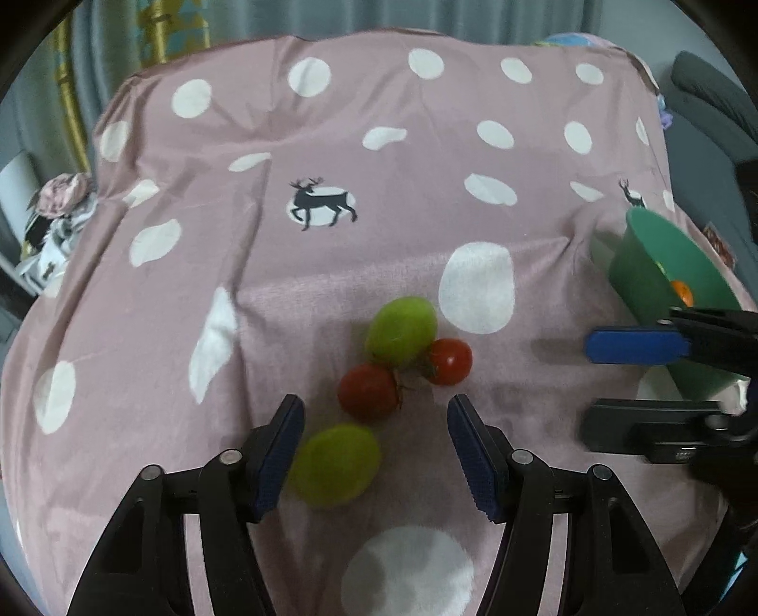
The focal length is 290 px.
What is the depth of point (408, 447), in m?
0.146
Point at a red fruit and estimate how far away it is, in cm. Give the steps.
Position in the image: (367, 392)
Opposite edges: (340, 402), (396, 383)
Apparent size = sqrt((396 - 340)^2 + (402 - 383)^2) = 59 px
Real size: about 3.0 cm
Distance from the camera = focal length * real size / apparent size = 290 * 3.0 / 59 = 14.7 cm
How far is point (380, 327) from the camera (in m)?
0.154
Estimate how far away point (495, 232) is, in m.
0.250
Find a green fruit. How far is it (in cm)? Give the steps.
Position in the image: (403, 328)
Opposite edges: (380, 309), (420, 353)
Apparent size = sqrt((420 - 380)^2 + (353 - 309)^2) = 59 px
Real size: about 3.3 cm
Distance from the camera = focal length * real size / apparent size = 290 * 3.3 / 59 = 16.2 cm
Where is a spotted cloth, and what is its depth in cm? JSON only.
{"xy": [477, 165], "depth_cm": 33.7}
